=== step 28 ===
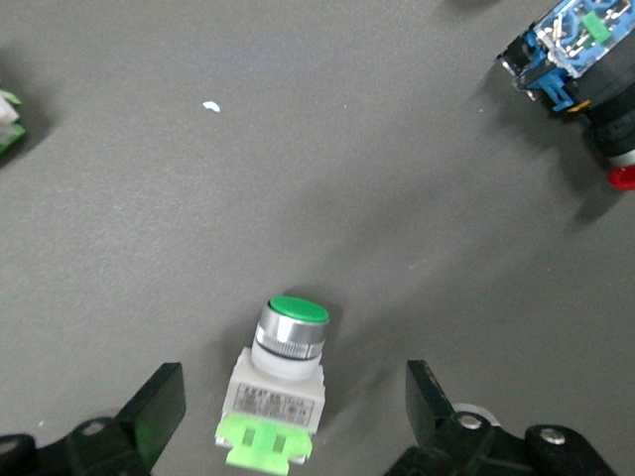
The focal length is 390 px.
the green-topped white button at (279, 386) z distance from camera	14 cm
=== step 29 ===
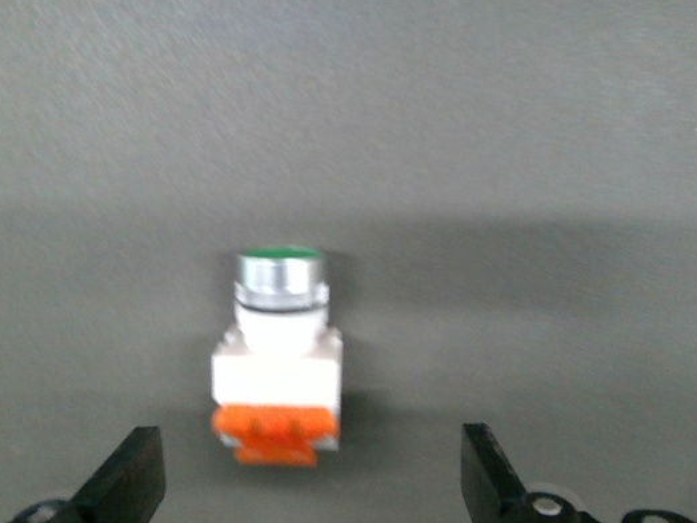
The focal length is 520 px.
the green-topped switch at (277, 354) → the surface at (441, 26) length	11 cm
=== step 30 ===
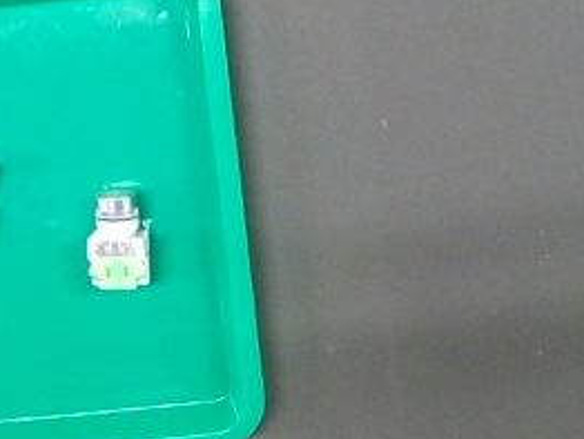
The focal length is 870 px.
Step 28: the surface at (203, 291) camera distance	17 cm
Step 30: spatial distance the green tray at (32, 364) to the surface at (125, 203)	14 cm
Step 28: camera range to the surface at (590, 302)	17 cm
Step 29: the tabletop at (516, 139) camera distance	16 cm
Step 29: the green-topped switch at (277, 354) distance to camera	15 cm
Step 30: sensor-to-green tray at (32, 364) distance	60 cm
